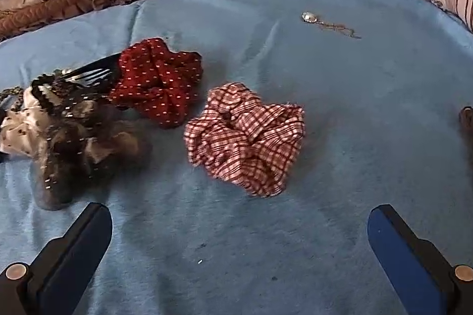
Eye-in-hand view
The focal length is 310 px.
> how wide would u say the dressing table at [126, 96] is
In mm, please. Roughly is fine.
This photo doesn't show any dressing table.
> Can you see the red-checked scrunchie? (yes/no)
Yes
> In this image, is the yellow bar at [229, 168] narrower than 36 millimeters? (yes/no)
I don't see any yellow bar in this image.
